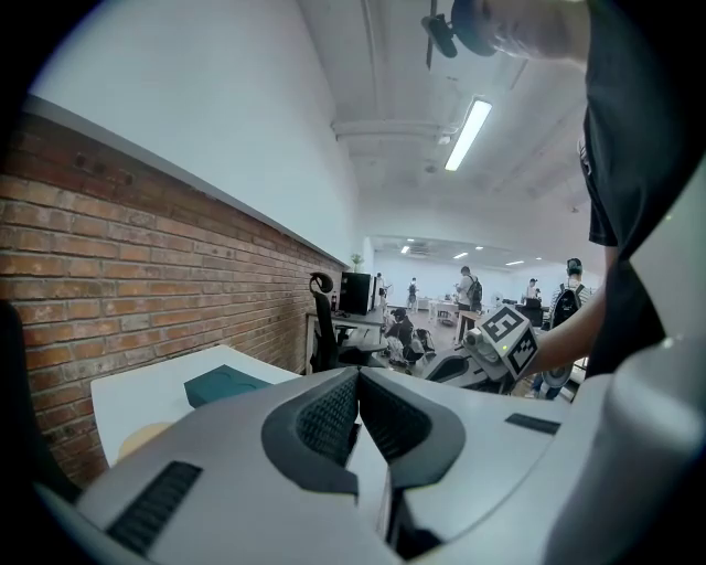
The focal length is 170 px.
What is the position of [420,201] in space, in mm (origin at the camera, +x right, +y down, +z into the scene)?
(1333, -1724, 3105)

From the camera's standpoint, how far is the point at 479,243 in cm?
298.3

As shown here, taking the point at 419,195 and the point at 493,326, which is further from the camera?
the point at 419,195

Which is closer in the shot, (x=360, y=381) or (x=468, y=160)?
(x=360, y=381)

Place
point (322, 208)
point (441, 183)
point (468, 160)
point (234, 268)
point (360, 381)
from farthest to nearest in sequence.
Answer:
point (441, 183) > point (468, 160) > point (322, 208) > point (234, 268) > point (360, 381)

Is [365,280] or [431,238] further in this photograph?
[431,238]

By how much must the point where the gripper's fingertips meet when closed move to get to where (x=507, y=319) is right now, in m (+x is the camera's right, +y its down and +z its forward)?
(0.220, -0.001, 0.087)

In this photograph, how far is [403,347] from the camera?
2200 millimetres

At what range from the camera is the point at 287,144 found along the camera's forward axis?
2.793 ft

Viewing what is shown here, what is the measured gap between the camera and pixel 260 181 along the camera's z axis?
0.725m

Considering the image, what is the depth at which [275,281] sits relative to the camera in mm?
1165

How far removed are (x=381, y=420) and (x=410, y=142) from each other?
2.861 meters

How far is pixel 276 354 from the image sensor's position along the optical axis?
1225 mm

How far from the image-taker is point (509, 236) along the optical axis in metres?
2.854

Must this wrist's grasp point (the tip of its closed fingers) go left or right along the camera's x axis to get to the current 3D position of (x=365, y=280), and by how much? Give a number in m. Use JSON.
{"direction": "right", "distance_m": 0.102}

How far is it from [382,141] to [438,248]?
3.498 metres

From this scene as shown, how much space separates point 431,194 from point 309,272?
3024 mm

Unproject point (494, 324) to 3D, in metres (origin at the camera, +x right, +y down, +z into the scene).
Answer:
(0.216, 0.063, 0.212)

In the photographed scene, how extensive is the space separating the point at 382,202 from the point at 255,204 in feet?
9.787

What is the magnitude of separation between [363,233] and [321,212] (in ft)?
5.923

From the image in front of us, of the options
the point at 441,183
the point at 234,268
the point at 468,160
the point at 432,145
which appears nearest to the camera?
the point at 234,268

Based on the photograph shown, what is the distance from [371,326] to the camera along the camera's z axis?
1635mm

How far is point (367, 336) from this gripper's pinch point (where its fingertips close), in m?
3.356

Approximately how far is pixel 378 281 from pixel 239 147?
2.261m

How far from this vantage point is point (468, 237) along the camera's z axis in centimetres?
301.7

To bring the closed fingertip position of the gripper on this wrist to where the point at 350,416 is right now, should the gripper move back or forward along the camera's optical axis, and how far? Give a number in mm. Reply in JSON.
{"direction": "back", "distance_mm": 26}

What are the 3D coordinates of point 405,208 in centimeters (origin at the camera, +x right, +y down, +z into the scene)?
(100.5, -157.2, 315.7)
